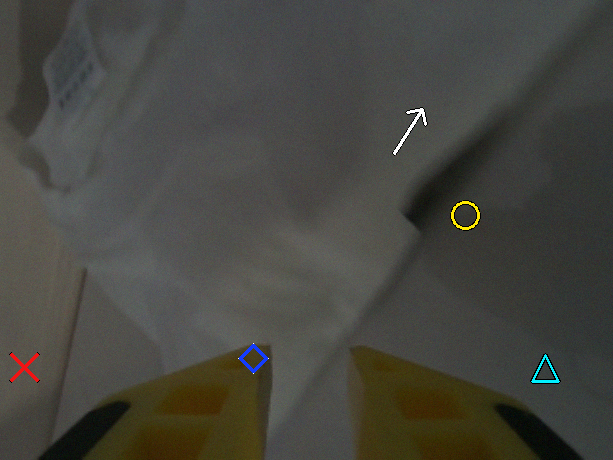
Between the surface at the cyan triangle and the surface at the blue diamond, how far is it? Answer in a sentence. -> I'd say 8.8 cm.
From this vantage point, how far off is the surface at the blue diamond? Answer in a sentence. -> It's 8.2 cm away.
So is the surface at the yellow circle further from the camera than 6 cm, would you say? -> yes
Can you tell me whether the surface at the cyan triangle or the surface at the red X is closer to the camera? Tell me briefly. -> Closer: the surface at the cyan triangle
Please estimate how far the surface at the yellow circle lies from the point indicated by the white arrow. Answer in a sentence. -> It's about 3.6 cm.
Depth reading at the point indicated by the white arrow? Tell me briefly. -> 11.9 cm from the camera.
